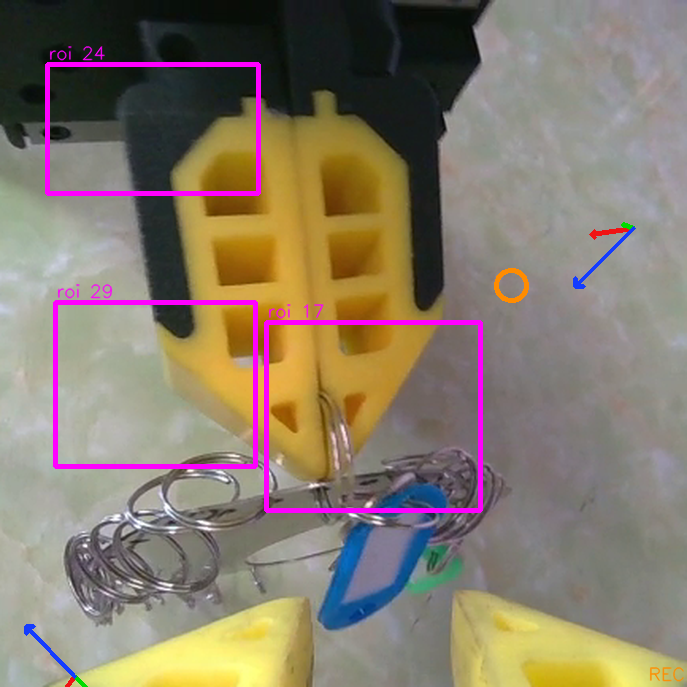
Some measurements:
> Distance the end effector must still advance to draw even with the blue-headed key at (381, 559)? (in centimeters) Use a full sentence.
Moving straight along its axis, the tool tip reaches the level of the blue-headed key at (381, 559) after 2.5cm.
